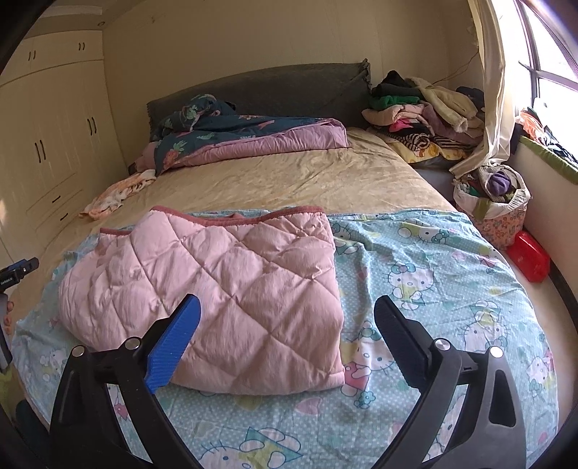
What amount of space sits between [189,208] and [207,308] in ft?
1.83

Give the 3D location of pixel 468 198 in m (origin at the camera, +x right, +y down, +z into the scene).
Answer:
(1.060, -0.223, 0.968)

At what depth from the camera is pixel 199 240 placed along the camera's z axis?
0.32m

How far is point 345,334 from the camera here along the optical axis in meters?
0.29

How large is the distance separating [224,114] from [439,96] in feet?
5.35

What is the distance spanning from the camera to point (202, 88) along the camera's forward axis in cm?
162.2

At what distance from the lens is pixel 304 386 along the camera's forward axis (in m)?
0.20

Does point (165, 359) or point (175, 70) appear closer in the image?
point (165, 359)

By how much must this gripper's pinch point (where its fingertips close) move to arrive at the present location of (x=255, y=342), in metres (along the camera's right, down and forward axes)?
(-0.033, 0.070, 0.073)

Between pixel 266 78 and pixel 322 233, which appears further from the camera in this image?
pixel 266 78

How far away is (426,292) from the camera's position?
12.50 inches

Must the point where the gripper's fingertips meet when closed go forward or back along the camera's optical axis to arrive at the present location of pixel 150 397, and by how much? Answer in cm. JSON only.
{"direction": "back", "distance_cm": 8.7}

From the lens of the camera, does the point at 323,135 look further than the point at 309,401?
Yes

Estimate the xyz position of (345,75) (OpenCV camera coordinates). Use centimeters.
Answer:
(49.4, -137.1, 147.4)

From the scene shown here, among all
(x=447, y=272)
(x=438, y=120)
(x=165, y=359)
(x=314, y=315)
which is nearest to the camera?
(x=165, y=359)

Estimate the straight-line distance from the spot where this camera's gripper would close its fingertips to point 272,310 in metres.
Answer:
0.10

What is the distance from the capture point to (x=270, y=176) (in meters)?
0.85

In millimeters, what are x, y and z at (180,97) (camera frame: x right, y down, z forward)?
(-1030, -1339, 1635)

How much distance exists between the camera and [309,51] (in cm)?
151.3

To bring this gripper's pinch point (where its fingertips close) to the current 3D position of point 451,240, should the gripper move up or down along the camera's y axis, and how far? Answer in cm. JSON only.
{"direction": "up", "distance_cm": 2.9}

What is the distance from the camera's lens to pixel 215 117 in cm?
133.7

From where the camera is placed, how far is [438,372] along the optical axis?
0.163 ft

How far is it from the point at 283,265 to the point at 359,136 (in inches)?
52.04

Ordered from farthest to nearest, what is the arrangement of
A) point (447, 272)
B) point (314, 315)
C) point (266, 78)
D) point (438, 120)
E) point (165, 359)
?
point (266, 78) > point (438, 120) > point (447, 272) > point (314, 315) > point (165, 359)

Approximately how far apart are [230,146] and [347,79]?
47.94 inches

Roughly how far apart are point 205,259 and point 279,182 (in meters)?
0.56

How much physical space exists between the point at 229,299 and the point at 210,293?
0.091 ft
